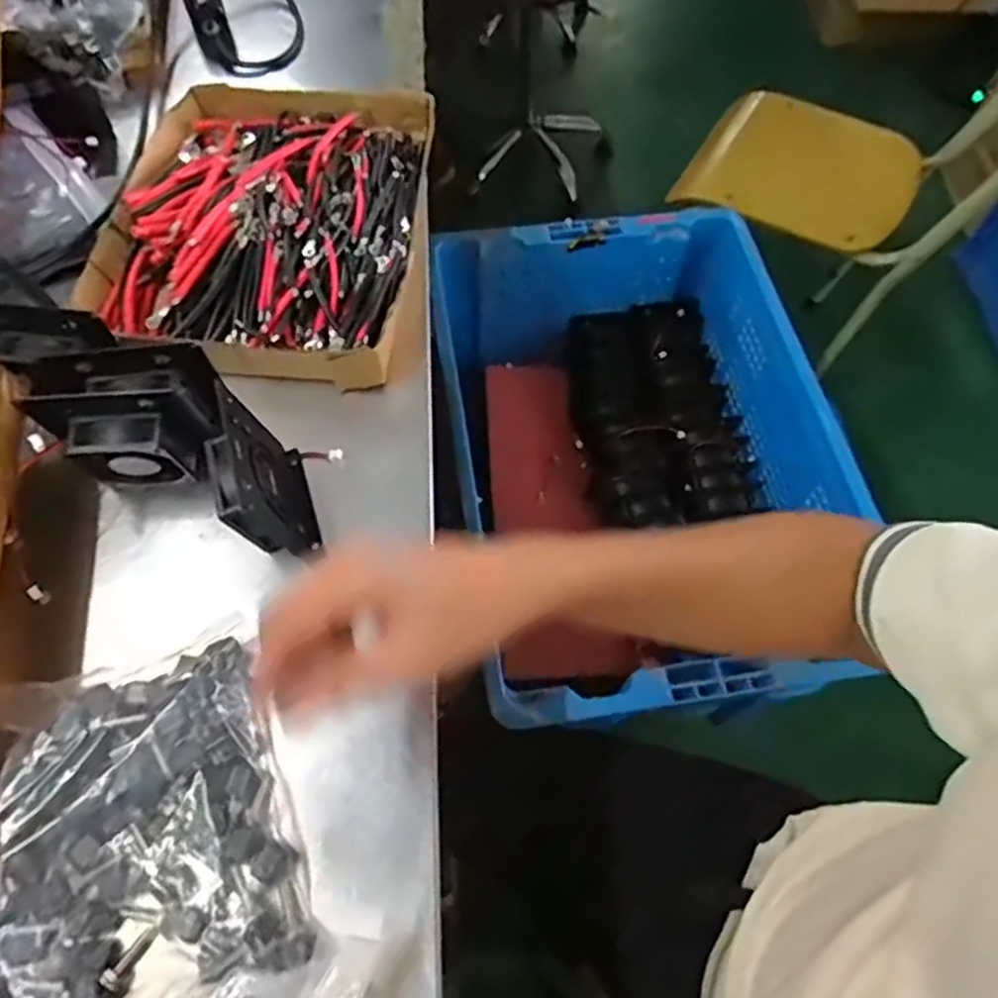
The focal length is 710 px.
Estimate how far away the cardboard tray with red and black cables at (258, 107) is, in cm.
58.3
